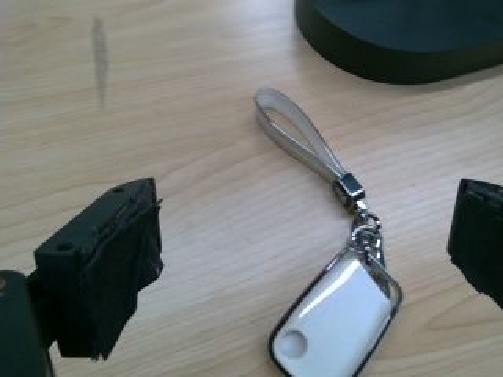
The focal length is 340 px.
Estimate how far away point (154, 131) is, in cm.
21.7
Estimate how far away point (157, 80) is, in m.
0.234
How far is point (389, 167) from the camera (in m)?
0.206
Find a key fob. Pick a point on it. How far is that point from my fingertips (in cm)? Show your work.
Where the fingertips would meet: at (299, 211), depth ≈ 11.4 cm
Key fob: at (329, 332), depth ≈ 15.4 cm
Ahead = object depth - fingertip depth = 15.4 - 11.4 = 4.0 cm
Right of the fingertips ≈ 1.7 cm
Down from the fingertips ≈ 5.8 cm
Distance = √(ahead² + right² + down²) = √(4.0² + 1.7² + 5.8²) = 7.2 cm
